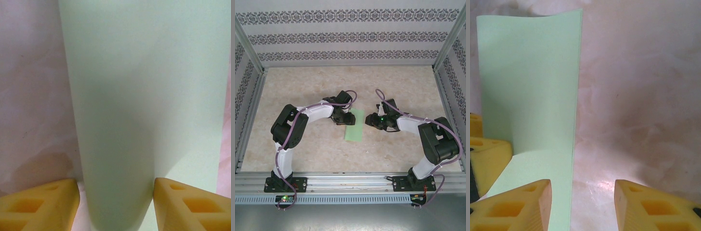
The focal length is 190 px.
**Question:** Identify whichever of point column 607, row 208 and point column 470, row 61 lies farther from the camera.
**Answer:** point column 470, row 61

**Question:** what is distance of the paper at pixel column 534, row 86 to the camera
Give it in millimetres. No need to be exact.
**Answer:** 144

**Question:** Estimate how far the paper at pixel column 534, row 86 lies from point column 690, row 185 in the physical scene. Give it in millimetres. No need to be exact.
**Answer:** 118

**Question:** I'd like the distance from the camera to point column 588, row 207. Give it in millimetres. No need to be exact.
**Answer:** 124

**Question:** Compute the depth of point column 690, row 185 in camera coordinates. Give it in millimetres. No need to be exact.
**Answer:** 85

